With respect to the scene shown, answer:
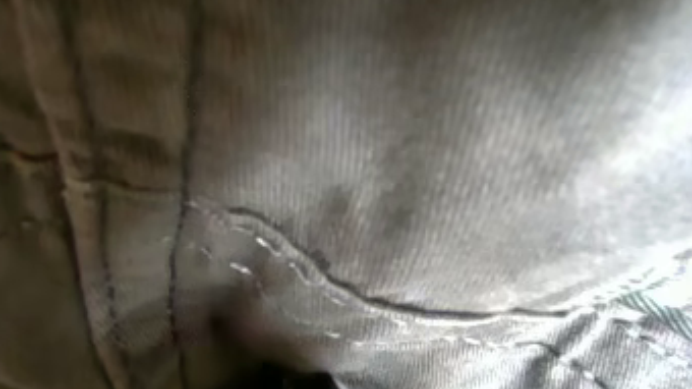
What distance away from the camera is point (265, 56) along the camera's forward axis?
0.210 feet

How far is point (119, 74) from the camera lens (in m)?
0.06

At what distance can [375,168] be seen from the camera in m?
0.07

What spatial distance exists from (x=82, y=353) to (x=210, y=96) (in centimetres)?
3.5

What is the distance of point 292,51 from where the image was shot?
6.4cm

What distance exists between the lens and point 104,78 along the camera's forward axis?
0.06m

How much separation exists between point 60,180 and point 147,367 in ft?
0.09

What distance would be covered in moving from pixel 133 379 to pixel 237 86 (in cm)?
3.9

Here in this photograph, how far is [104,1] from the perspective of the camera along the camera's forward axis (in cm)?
5.8

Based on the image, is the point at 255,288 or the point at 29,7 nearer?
the point at 29,7

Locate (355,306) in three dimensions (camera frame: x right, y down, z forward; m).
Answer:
(0.001, 0.014, 0.083)

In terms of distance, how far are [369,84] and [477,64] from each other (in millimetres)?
11

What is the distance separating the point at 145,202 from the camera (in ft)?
0.23

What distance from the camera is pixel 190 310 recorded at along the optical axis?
7.9cm

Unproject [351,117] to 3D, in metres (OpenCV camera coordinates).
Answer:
(0.000, -0.008, 0.069)

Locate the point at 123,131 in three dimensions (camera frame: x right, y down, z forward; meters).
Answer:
(-0.023, -0.006, 0.065)

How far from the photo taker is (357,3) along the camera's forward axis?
2.46 inches
